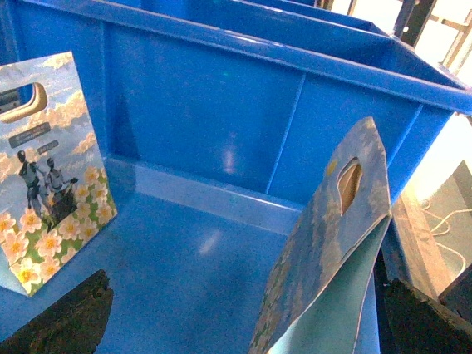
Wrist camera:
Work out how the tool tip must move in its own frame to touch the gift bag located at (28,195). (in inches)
In the end effector's own frame, reaching the gift bag located at (28,195) takes a move of 6.0 in left, 1.8 in down and 5.4 in forward.

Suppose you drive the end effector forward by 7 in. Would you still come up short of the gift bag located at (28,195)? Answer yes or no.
No

